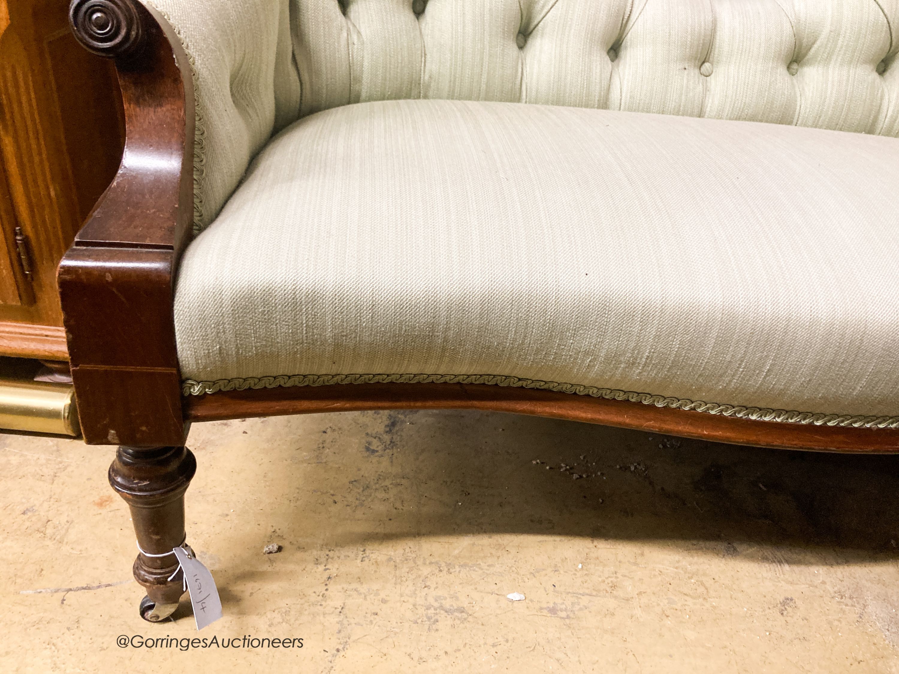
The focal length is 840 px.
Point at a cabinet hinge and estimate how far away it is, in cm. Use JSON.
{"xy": [23, 253], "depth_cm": 98.2}
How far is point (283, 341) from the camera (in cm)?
70.7
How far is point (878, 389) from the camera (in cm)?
79.0
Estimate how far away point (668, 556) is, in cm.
97.2
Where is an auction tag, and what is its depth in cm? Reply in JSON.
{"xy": [200, 589], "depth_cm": 80.0}
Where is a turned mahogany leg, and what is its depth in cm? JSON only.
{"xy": [155, 517], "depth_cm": 78.1}
